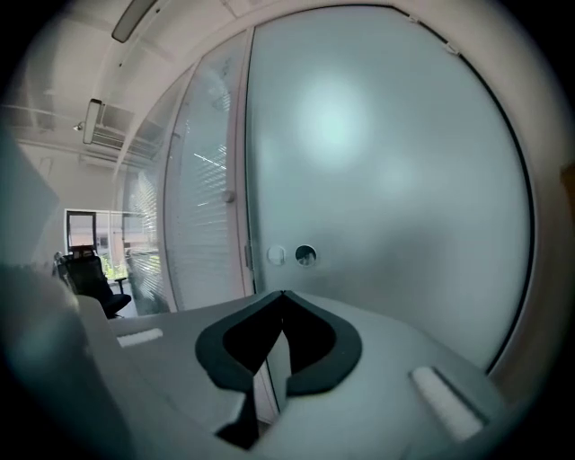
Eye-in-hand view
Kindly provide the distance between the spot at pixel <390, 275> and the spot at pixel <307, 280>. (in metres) roughly 0.152m
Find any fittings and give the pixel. <305, 255>
